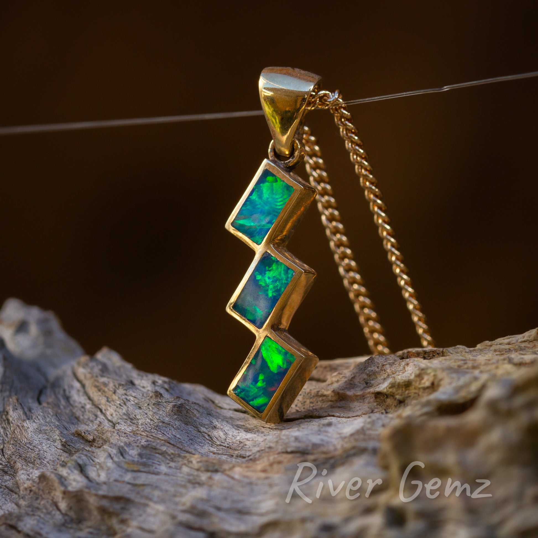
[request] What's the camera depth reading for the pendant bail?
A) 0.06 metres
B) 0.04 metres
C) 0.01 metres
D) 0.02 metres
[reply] A) 0.06 metres
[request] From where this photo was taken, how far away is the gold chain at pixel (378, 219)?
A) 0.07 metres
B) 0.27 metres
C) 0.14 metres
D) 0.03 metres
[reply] A) 0.07 metres
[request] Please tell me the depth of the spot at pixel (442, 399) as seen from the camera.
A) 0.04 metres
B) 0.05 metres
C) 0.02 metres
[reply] B) 0.05 metres
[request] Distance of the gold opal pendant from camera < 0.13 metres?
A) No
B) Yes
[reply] B) Yes
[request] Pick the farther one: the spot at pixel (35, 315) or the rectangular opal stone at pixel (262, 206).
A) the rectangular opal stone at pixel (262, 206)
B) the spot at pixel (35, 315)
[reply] B) the spot at pixel (35, 315)
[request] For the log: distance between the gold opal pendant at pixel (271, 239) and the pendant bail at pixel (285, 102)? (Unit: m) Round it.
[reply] 0.01 metres
